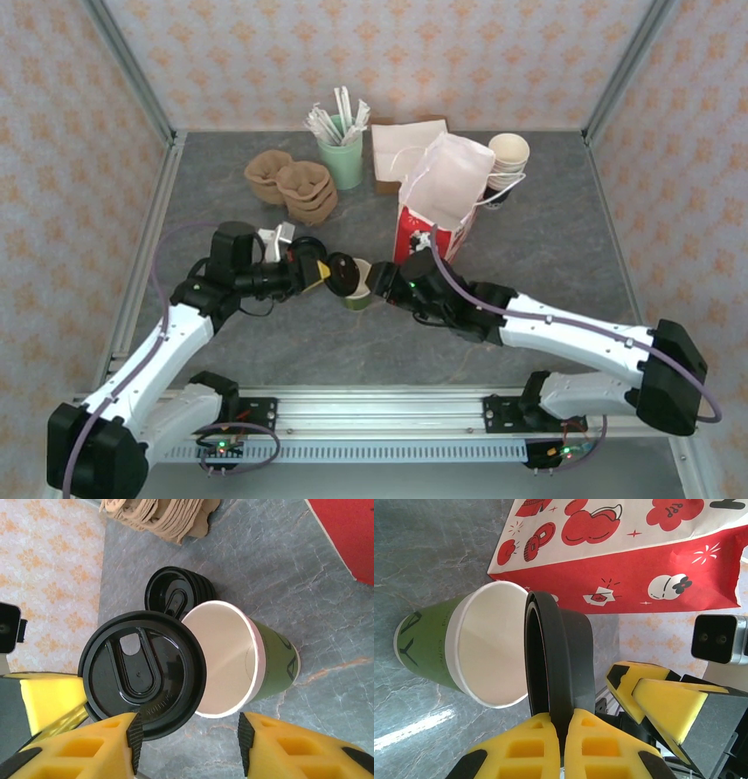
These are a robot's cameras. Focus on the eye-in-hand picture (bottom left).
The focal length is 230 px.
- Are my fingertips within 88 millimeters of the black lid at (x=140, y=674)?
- yes
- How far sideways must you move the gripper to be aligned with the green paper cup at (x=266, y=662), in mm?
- right by 51 millimeters
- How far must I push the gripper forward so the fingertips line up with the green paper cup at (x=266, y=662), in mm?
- ~63 millimeters
